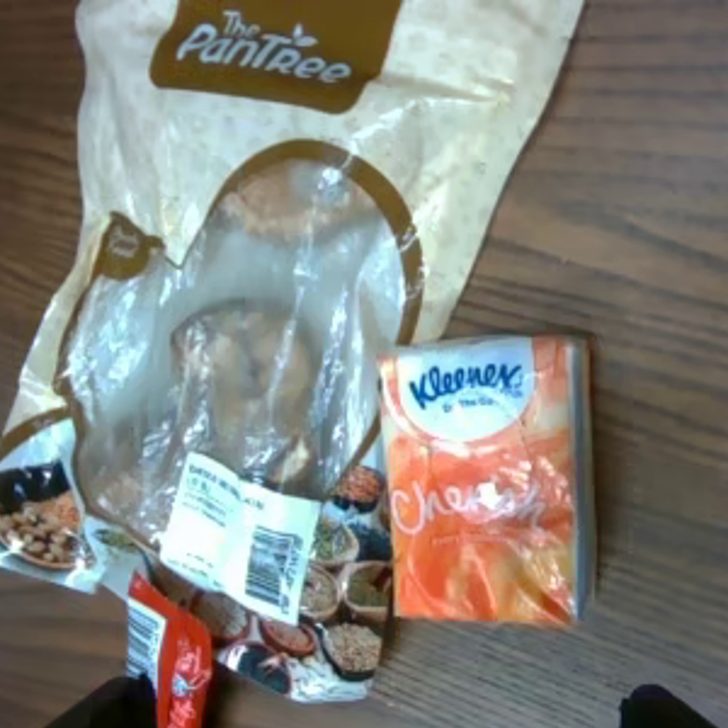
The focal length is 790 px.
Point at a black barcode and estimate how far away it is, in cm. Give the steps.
Pixel: (273, 549)
Opposite edges: (262, 601), (279, 532)
Apparent size = sqrt((279 - 262)^2 + (601 - 532)^2) = 71 px
Physical size: about 2.2 cm
Depth = focal length * physical size / apparent size = 790 * 2.2 / 71 = 24.5 cm
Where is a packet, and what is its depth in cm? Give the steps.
Pixel: (488, 457)
Opposite edges: (484, 341), (494, 619)
Apparent size = sqrt((494 - 484)^2 + (619 - 341)^2) = 278 px
Physical size: about 7.4 cm
Depth = focal length * physical size / apparent size = 790 * 7.4 / 278 = 21.0 cm
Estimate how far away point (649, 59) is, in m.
0.197
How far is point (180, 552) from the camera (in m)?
0.244
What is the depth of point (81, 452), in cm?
26.0
